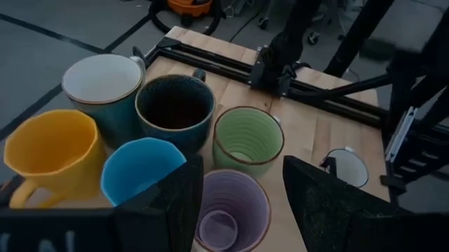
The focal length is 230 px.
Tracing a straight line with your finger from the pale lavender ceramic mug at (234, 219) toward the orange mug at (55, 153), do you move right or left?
left
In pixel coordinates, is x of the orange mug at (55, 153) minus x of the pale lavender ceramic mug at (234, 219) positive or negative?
negative
